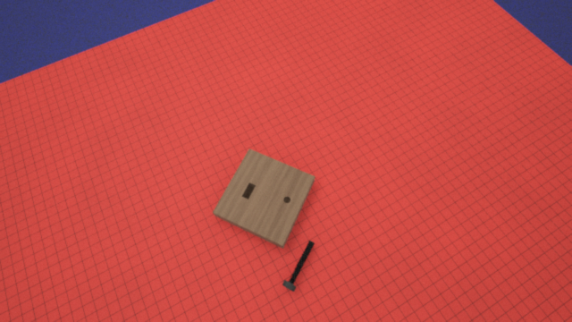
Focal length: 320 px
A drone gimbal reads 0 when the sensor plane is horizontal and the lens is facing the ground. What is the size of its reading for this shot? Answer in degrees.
24°
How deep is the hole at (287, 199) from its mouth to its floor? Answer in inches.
0.2 in
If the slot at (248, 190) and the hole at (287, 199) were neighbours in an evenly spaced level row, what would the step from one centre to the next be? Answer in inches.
1.4 in
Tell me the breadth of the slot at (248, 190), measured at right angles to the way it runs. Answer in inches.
0.3 in
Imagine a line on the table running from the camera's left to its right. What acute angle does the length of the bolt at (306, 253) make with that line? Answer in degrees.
61°
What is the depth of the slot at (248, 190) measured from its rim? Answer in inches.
0.4 in
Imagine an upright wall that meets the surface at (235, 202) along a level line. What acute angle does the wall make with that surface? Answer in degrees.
90°
